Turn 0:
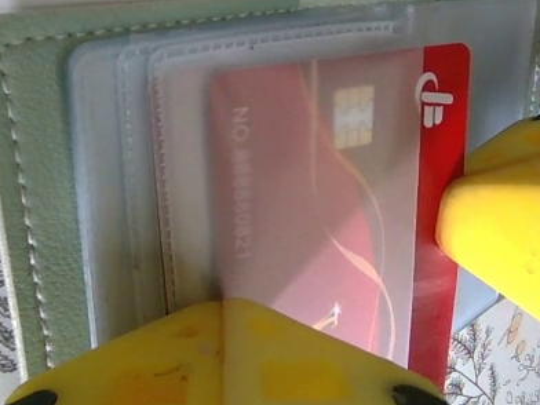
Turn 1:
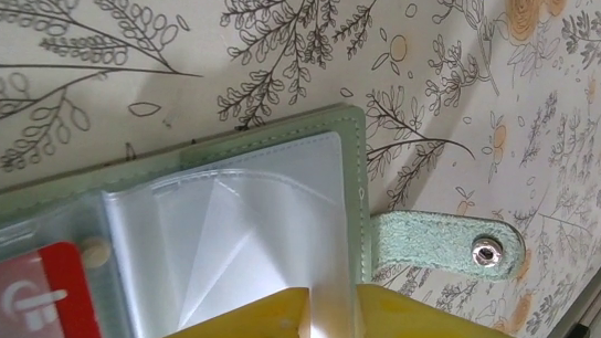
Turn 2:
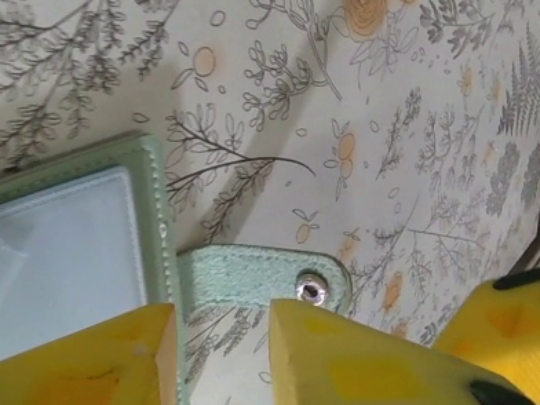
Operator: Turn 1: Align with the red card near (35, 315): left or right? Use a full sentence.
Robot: With the gripper as reference, the red card near (35, 315) sits to the left.
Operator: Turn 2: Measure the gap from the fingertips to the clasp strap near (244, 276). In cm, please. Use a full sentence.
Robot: The distance separating the clasp strap near (244, 276) from the fingertips is 7.5 centimetres.
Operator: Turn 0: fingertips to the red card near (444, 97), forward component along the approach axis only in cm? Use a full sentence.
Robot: Along the gripper's pointing direction, the red card near (444, 97) lies ahead of the fingertips by 4.1 centimetres.
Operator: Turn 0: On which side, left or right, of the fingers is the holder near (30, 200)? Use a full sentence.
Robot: In the photo, the holder near (30, 200) is found to the left of the gripper.
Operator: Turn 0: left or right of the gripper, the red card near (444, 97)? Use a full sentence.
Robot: To center on the red card near (444, 97), the arm must translate right.
